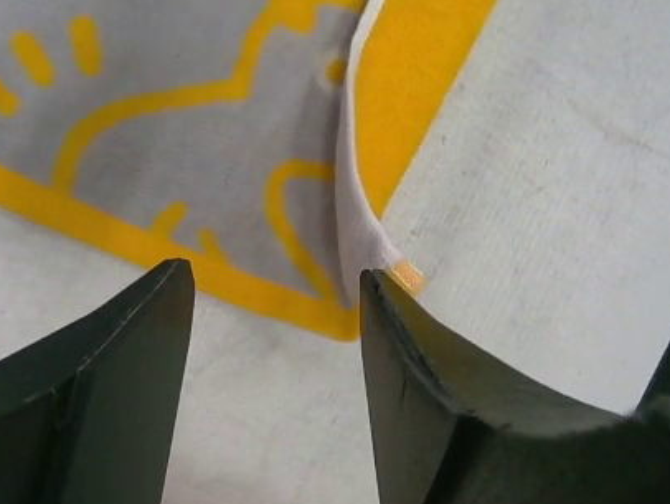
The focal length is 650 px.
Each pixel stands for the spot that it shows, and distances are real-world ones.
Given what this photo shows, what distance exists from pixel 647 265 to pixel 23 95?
0.323m

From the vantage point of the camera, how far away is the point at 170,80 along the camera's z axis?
248mm

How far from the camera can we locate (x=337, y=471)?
0.322 m

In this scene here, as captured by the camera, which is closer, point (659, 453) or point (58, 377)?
point (659, 453)

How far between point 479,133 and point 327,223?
85 mm

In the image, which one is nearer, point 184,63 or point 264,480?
point 184,63

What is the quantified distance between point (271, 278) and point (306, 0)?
0.387ft

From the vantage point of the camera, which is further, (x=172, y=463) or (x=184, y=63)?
(x=172, y=463)

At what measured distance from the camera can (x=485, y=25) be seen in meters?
0.294

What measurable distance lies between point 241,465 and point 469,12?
22.9 centimetres

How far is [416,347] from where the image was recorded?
0.098 metres

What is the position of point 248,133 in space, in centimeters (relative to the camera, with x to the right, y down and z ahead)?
(-3.6, -4.9, 26.4)

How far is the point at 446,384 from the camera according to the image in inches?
3.35

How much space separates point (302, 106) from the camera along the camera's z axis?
0.270m

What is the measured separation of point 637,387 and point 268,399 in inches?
8.66

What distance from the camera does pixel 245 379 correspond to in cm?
29.1

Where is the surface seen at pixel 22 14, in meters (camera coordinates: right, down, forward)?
(-0.114, -0.086, 0.223)

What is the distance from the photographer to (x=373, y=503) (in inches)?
13.16

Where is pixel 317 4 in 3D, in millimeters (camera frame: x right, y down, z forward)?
(-7, -102, 262)

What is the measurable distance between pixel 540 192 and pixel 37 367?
283mm

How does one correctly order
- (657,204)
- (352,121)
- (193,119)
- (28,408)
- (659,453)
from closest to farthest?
(659,453)
(28,408)
(193,119)
(352,121)
(657,204)

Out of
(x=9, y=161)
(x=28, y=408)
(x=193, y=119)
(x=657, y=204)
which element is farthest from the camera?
(x=657, y=204)

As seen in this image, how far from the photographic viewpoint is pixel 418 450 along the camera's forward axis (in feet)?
0.269
